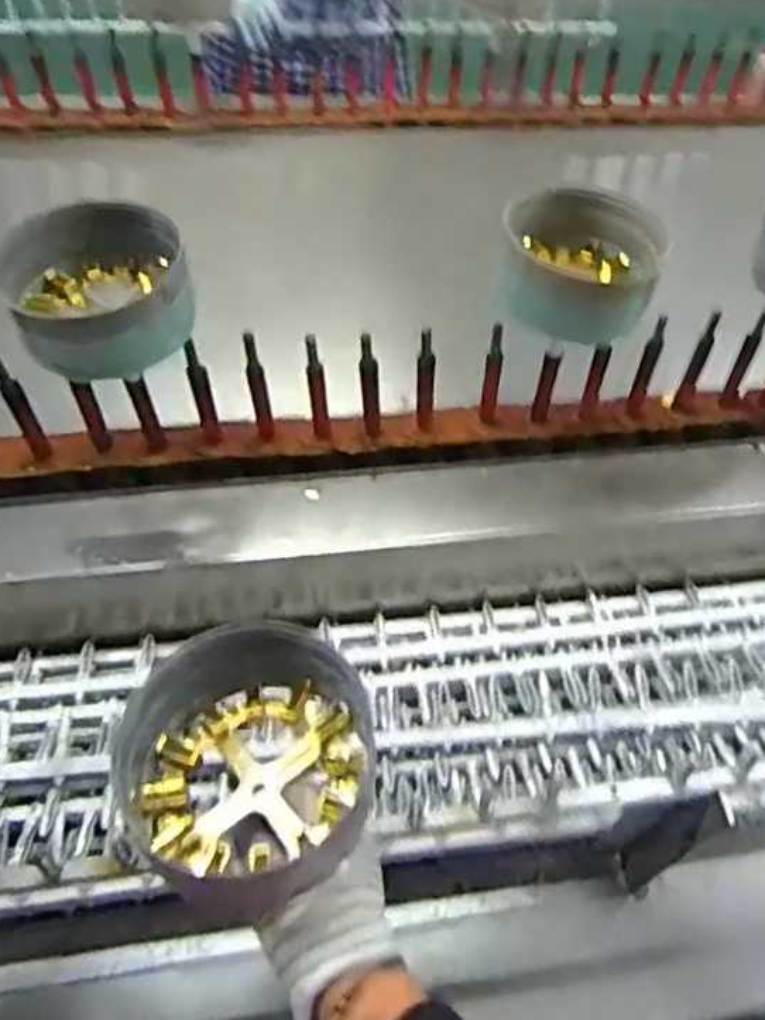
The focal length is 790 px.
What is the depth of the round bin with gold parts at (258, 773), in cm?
45.9
